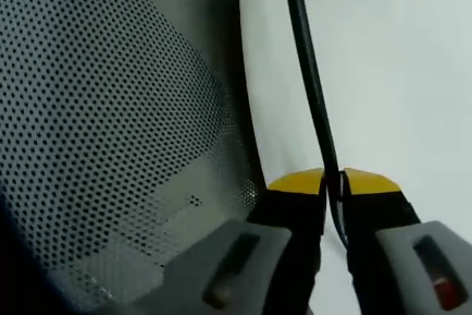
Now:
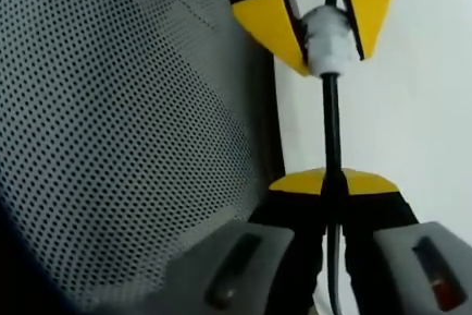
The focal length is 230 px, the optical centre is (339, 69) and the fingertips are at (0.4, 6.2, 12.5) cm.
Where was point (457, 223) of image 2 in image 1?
[432, 183]
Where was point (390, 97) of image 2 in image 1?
[365, 27]
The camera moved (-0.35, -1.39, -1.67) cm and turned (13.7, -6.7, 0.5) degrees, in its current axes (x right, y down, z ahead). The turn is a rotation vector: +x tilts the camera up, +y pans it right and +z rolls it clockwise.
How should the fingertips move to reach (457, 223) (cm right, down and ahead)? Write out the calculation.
Match in image 1: (432, 183)
Lens distortion: too large to triangulate
Depth by eye ≈ 15.8 cm
Right of the camera ≈ 11.0 cm
Down from the camera ≈ 14.3 cm
Offset = (right, down, depth) - fingertips = (11.0, 14.3, 15.8) - (0.4, 6.2, 12.5) = (10.6, 8.1, 3.3) cm
Between the fingers? no
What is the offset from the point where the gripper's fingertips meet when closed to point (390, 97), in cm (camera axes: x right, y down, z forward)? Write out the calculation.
Match in image 1: (365, 27)
Lens distortion: small
Corrected for the turn = (365, 27) rotated by (-13.7, 6.7, -0.5) degrees = (392, 82)
Parallax in y = 82 - 97 = -15 px
Pixels from centre = 82 - 69 = 13 px
Depth = (focal length × move down - pixels from centre × move ahead) / parallax = (230 × (-1.39) - 13 × (-1.67)) / (-15) = (-319.7 - (-21.71)) / (-15) = -297.99 / (-15) = 19.9 cm
Right of the camera ≈ 4.6 cm
Down from the camera ≈ 2.4 cm
Offset = (right, down, depth) - fingertips = (4.6, 2.4, 19.9) - (0.4, 6.2, 12.5) = (4.2, -3.8, 7.4) cm
Between the fingers? no
